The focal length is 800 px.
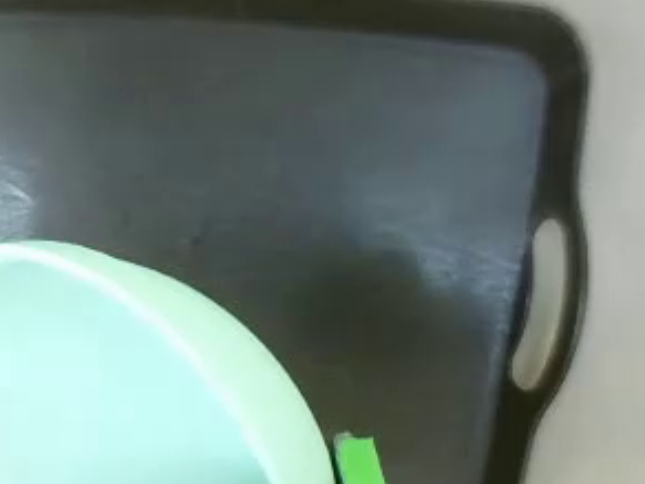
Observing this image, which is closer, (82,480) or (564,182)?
(82,480)

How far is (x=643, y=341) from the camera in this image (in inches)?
15.06

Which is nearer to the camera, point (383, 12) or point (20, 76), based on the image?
point (383, 12)

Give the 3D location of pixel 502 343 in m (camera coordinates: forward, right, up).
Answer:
(0.396, 0.091, -0.051)

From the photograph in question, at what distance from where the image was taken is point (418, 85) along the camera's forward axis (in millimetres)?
408

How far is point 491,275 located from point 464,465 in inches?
3.89

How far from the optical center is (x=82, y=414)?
0.164m

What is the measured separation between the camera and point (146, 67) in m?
0.442

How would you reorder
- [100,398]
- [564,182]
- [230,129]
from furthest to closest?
[230,129] → [564,182] → [100,398]

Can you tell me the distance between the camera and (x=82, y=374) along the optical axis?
0.526 ft

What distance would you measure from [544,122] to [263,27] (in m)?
0.158

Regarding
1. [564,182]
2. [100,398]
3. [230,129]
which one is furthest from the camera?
[230,129]

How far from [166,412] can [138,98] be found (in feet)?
1.034

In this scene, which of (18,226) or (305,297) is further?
(18,226)

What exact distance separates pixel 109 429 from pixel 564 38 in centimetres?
29.9

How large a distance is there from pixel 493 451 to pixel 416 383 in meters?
0.053

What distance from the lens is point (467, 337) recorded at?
399mm

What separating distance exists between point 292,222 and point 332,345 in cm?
6.8

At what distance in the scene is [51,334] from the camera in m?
0.157

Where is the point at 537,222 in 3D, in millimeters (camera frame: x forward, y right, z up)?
(393, 108, 10)

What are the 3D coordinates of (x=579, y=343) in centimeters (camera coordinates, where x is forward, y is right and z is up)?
(39.0, 13.0, -5.1)

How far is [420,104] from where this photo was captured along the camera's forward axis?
1.335 feet

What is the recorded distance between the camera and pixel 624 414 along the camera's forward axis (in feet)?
1.260
